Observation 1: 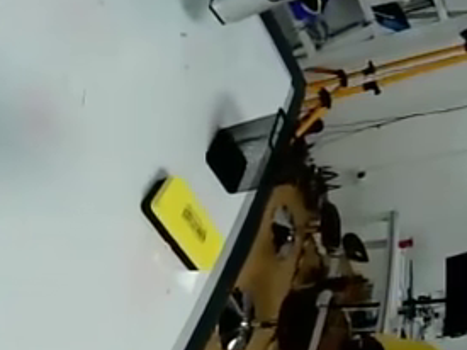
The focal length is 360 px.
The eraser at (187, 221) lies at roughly 0.37 m from the camera.
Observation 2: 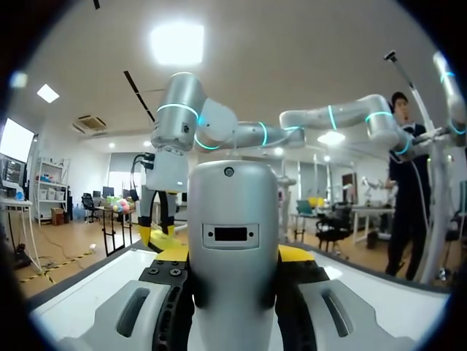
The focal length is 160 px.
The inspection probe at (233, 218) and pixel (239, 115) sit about 3.28 m from each other.
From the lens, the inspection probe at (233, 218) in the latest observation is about 0.07 m away.
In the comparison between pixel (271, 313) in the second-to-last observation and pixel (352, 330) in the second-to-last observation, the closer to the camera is pixel (271, 313) in the second-to-last observation.
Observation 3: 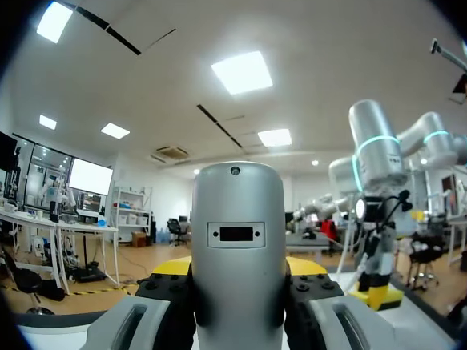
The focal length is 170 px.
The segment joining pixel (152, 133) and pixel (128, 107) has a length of 0.98 m.
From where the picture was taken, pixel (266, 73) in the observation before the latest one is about 1.83 m away.
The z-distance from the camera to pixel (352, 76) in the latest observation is 1.52 m.
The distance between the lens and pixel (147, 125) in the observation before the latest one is 3.15 m.
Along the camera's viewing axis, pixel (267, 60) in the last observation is 1.62 m out.
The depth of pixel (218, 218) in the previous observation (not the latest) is 0.07 m.
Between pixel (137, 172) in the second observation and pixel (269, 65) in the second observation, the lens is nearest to pixel (269, 65) in the second observation.
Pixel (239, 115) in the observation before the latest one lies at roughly 3.04 m from the camera.
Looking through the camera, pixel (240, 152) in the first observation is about 0.49 m away.
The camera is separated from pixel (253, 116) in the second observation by 3.05 m.
